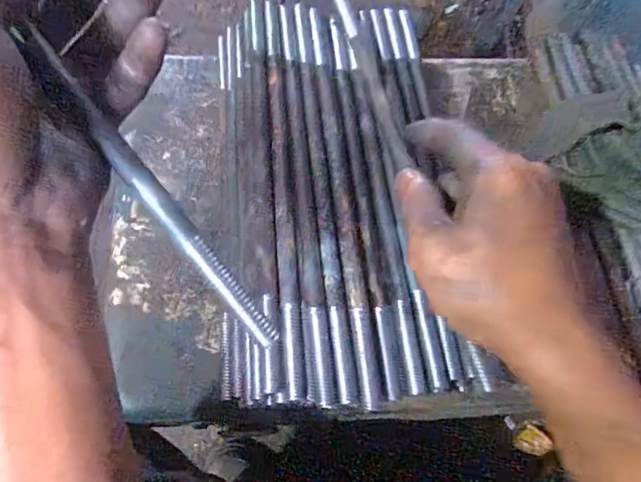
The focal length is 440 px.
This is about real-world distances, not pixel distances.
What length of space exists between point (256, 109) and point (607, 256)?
28.5 centimetres

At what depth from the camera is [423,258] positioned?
8.75 inches

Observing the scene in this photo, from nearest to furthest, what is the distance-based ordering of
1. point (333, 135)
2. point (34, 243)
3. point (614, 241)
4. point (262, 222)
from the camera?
point (34, 243) < point (262, 222) < point (333, 135) < point (614, 241)

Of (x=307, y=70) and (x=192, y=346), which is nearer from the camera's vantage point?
(x=192, y=346)

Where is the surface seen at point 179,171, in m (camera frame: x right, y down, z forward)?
(-0.114, -0.056, 0.349)

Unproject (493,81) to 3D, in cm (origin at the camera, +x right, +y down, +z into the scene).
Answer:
(15.7, -14.7, 44.0)

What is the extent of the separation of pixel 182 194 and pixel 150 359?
0.131m

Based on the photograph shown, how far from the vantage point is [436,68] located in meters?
0.433

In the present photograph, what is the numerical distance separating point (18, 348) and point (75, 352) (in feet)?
0.067

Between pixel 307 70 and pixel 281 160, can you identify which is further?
pixel 307 70

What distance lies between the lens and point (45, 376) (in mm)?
152

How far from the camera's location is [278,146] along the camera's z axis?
0.310m

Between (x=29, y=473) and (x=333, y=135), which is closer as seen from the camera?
(x=29, y=473)

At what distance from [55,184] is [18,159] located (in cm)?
1.5

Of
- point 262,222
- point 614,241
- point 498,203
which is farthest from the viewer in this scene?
point 614,241

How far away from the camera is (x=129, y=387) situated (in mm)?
275

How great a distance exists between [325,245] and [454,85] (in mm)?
235

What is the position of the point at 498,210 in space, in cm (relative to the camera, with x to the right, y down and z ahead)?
(8.0, -1.3, 21.3)

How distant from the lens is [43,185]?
0.484 feet

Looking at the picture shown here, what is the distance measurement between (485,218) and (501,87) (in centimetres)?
27.6

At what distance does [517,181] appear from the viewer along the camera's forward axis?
21.3 centimetres

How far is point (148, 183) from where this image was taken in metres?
0.176

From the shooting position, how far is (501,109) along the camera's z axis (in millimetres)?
433
